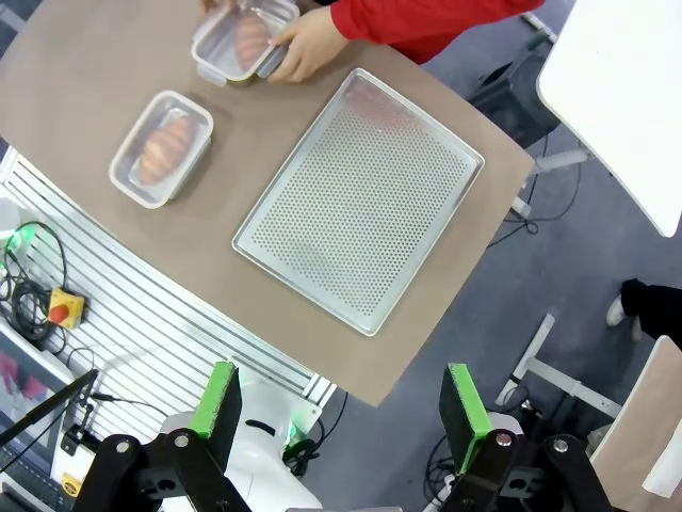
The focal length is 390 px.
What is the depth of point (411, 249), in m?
0.701
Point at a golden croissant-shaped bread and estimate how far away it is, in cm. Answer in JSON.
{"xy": [166, 146], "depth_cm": 60.1}
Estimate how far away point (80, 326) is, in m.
0.770
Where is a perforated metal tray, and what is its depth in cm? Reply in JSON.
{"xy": [346, 223], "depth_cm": 68.6}
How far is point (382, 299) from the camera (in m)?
0.700
